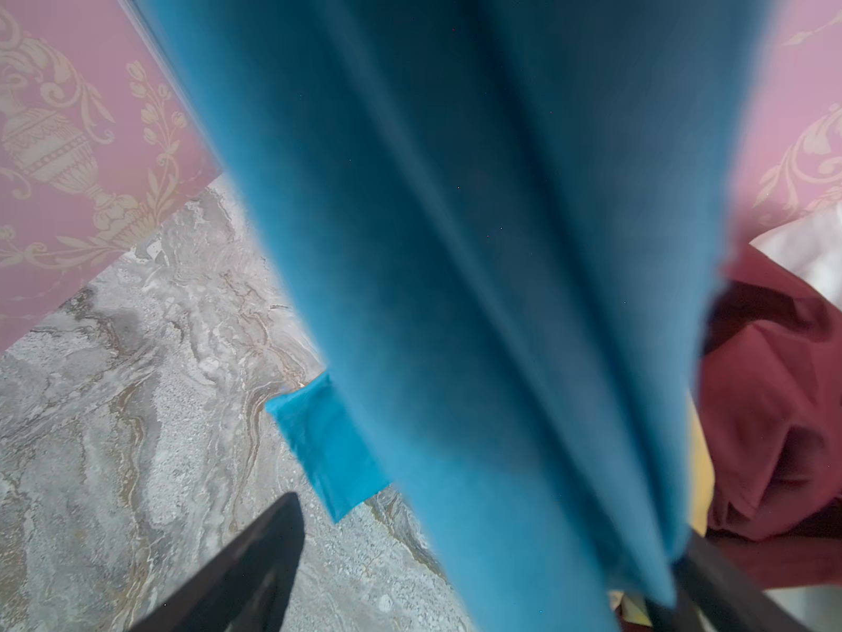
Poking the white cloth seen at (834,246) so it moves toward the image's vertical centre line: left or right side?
Right
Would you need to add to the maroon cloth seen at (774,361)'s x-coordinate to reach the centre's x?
No
